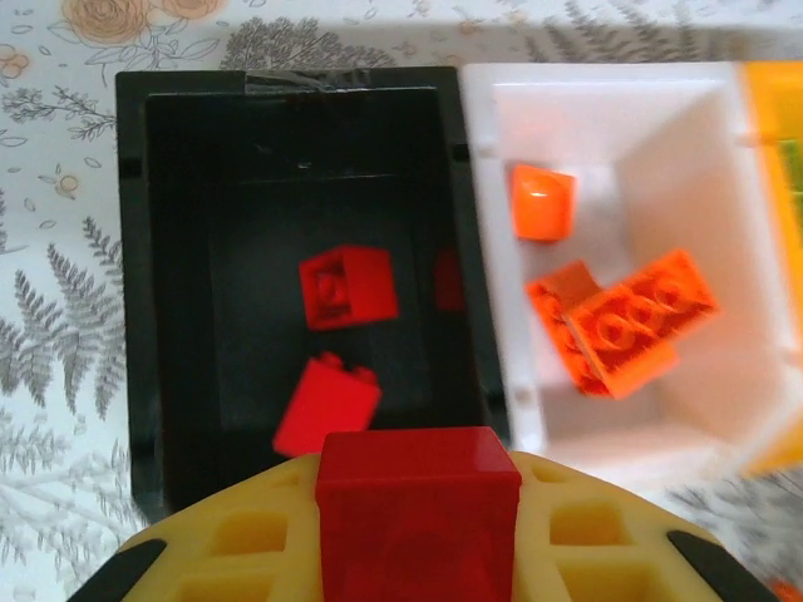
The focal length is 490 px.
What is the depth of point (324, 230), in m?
0.240
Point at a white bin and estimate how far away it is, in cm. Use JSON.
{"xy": [648, 137], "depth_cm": 23.7}
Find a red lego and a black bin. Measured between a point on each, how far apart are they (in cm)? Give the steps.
Red lego: at (419, 504), depth ≈ 6.0 cm
Black bin: at (255, 172), depth ≈ 22.7 cm
Gap in the image plane ≈ 11.1 cm
Depth gap = 22.7 - 6.0 = 16.7 cm
Total distance = sqrt(gap in the image plane^2 + depth gap^2) = sqrt(11.1^2 + 16.7^2) = 20.1 cm
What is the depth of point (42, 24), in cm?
23.7
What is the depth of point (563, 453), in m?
0.213
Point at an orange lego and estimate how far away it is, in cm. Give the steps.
Position in the image: (542, 191)
Edges: (543, 168), (543, 241)
Apparent size = 241 - 168 = 73 px
Actual size ≈ 3.6 cm
Distance = focal length * actual size / apparent size = 490 * 3.6 / 73 = 24.2 cm
